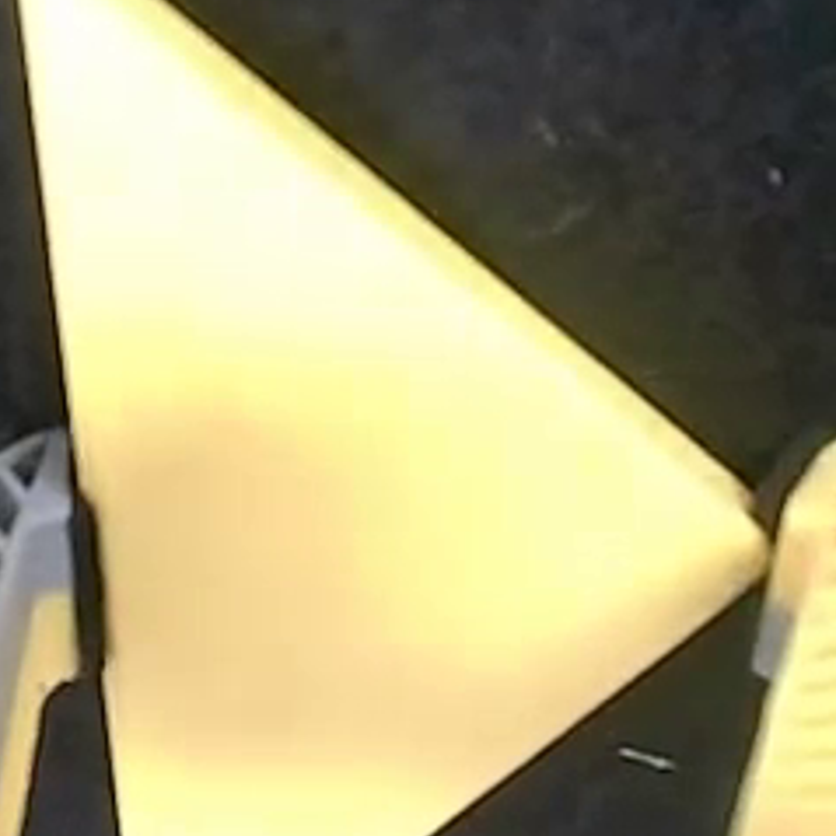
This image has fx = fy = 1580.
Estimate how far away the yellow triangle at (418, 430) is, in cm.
11.4
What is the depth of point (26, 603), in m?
0.106
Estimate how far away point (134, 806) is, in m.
0.131
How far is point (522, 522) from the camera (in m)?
0.117
